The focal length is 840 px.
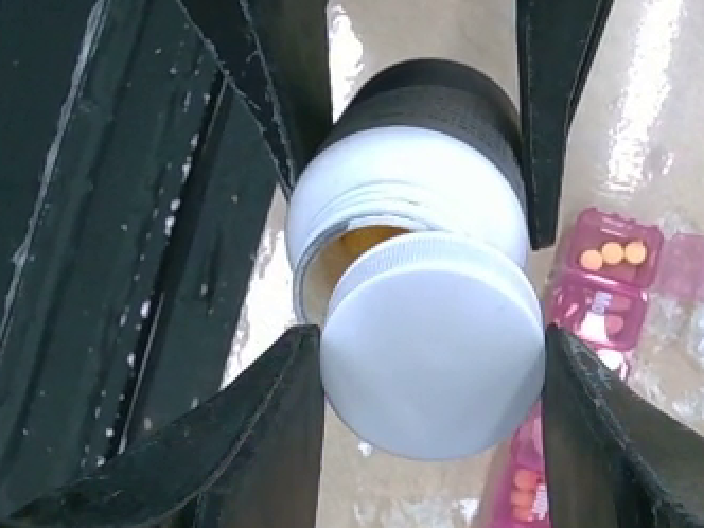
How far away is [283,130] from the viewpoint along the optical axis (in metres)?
0.187

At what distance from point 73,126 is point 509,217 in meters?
0.292

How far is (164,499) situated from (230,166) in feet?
1.091

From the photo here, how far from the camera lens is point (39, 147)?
39.9 cm

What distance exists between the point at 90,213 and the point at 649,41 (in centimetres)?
27.3

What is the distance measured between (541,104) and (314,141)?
0.058 metres

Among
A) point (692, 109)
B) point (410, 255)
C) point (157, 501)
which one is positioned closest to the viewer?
point (157, 501)

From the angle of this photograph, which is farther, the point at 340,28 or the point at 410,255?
the point at 340,28

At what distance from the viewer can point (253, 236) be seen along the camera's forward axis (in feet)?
1.299

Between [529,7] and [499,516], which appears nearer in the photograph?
[529,7]

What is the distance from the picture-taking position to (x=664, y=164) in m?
0.374

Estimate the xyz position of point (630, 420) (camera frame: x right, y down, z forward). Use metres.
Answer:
(0.033, 0.018, 0.096)

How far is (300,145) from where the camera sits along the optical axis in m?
0.191

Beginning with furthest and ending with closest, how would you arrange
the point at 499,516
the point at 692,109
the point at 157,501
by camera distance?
the point at 692,109, the point at 499,516, the point at 157,501

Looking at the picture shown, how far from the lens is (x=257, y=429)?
9.9cm

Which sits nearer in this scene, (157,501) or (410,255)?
(157,501)

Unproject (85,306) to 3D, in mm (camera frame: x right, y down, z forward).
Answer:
(-120, 19, 394)

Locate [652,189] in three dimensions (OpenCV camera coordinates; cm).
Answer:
(13.9, -3.4, 37.4)

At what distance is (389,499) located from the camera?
376 mm

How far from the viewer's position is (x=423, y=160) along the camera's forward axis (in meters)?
0.159

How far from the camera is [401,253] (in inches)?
5.44

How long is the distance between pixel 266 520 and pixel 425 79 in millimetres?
123

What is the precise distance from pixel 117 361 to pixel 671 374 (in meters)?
0.251
